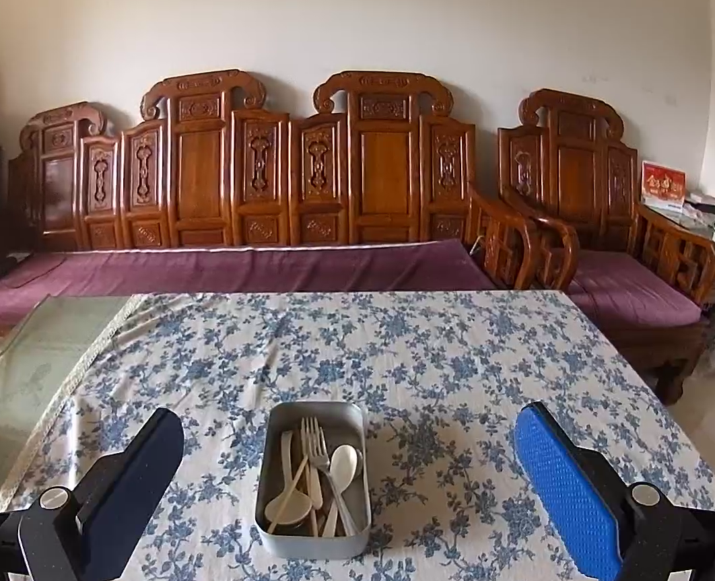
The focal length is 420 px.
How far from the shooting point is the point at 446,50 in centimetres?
138.3

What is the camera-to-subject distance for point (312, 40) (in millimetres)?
1357

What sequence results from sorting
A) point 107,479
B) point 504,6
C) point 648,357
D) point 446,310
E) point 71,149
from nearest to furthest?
point 107,479, point 446,310, point 648,357, point 504,6, point 71,149

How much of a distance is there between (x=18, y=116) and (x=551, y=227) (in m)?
2.275

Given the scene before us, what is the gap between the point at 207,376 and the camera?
66.1 cm

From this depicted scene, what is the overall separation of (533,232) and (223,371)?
0.821 m

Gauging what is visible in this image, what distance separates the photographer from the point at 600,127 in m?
1.454

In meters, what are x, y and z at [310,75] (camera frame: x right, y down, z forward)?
(-0.177, -0.818, 1.416)

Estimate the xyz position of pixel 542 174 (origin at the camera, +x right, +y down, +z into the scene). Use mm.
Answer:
(745, -466, 1507)

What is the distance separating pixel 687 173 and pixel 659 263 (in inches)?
26.09

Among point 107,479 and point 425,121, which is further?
point 425,121

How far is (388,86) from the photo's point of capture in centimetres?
140.4

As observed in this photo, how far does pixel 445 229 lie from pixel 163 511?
4.487 feet

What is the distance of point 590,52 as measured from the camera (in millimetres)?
1355

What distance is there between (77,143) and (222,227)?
79.6 cm

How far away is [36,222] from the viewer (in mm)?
1467

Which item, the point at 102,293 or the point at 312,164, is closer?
the point at 102,293

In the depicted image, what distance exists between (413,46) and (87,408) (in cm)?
154.2

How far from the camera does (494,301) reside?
3.018 ft

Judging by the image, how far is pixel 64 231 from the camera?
1.480 metres

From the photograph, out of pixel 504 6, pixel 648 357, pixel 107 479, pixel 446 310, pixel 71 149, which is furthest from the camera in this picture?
pixel 71 149

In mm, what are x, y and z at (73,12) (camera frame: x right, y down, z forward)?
(-1243, -1231, 1184)

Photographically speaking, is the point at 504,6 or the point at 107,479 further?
the point at 504,6
